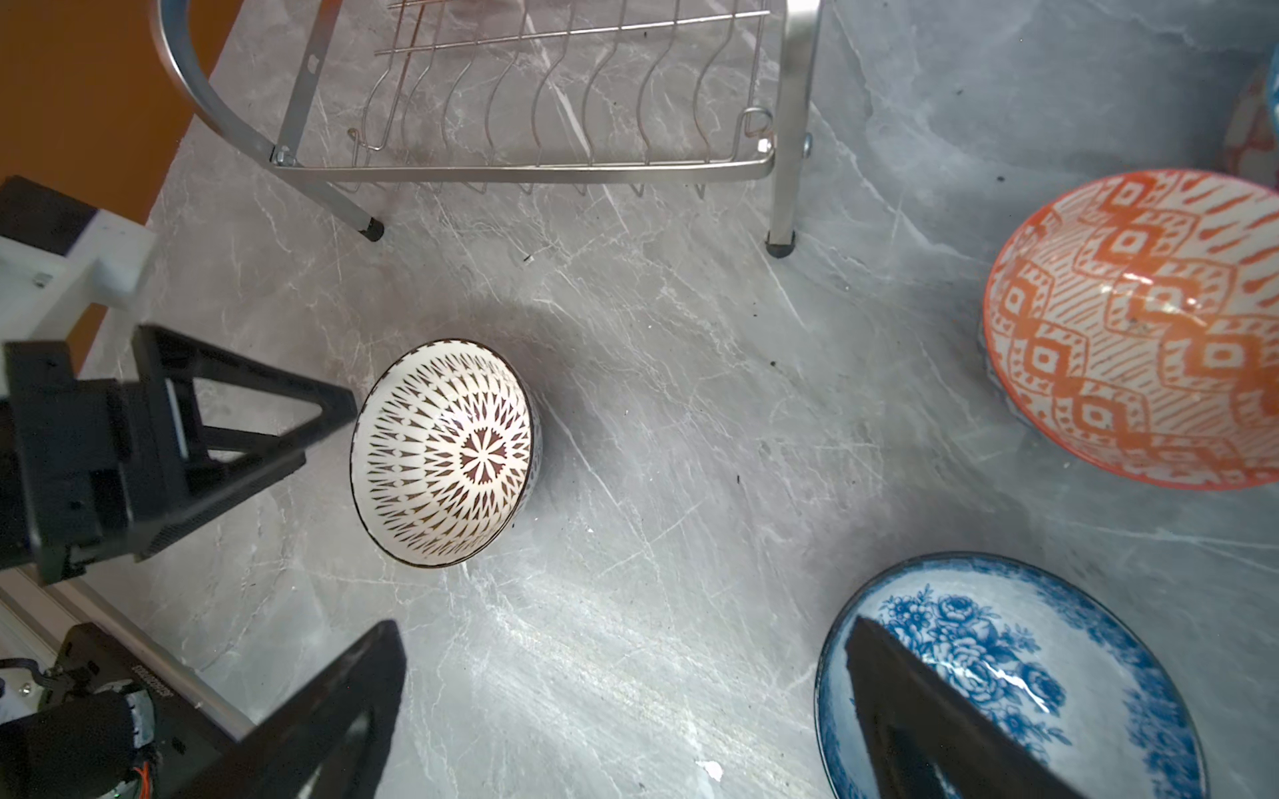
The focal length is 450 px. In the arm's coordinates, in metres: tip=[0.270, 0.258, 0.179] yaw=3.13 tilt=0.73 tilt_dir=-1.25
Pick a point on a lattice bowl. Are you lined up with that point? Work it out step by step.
Lattice bowl: pixel (446, 445)
Going straight down, the gripper lands at: (706, 549)
Gap right in the image ~ -0.164 m
Gap up in the image ~ 0.058 m
Image right, in the arm's axes = (cos(yaw), sin(yaw)) = (cos(3.13), sin(3.13)) = (-1.000, 0.012)
Image up, in the arm's axes = (-sin(yaw), cos(yaw)) = (-0.012, -1.000)
Move = gap right * image right + gap up * image up = -0.164 * (-1.000, 0.012) + 0.058 * (-0.012, -1.000) = (0.163, -0.060) m
Goal = tip + move = (0.270, 0.258) + (0.163, -0.060) = (0.433, 0.198) m
Length of the move = sqrt(0.163**2 + (-0.060)**2) = 0.174 m
Lined up (within 0.02 m)? 0.174 >= 0.02, so no
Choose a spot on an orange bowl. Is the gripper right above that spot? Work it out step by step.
Orange bowl: pixel (1130, 311)
Going straight down, the gripper lands at: (706, 549)
Gap right in the image ~ 0.199 m
Gap up in the image ~ 0.102 m
Image right, in the arm's axes = (cos(yaw), sin(yaw)) = (cos(3.13), sin(3.13)) = (-1.000, 0.012)
Image up, in the arm's axes = (-sin(yaw), cos(yaw)) = (-0.012, -1.000)
Move = gap right * image right + gap up * image up = 0.199 * (-1.000, 0.012) + 0.102 * (-0.012, -1.000) = (-0.200, -0.100) m
Goal = tip + move = (0.270, 0.258) + (-0.200, -0.100) = (0.070, 0.158) m
Length of the move = sqrt((-0.200)**2 + (-0.100)**2) = 0.224 m
Lined up (within 0.02 m)? 0.224 >= 0.02, so no
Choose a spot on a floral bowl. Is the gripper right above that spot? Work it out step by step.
Floral bowl: pixel (1014, 636)
Going straight down, the gripper lands at: (706, 549)
Gap right in the image ~ 0.132 m
Gap up in the image ~ -0.029 m
Image right, in the arm's axes = (cos(yaw), sin(yaw)) = (cos(3.13), sin(3.13)) = (-1.000, 0.012)
Image up, in the arm's axes = (-sin(yaw), cos(yaw)) = (-0.012, -1.000)
Move = gap right * image right + gap up * image up = 0.132 * (-1.000, 0.012) + (-0.029) * (-0.012, -1.000) = (-0.132, 0.031) m
Goal = tip + move = (0.270, 0.258) + (-0.132, 0.031) = (0.138, 0.289) m
Length of the move = sqrt((-0.132)**2 + 0.031**2) = 0.136 m
Lined up (within 0.02 m)? 0.136 >= 0.02, so no
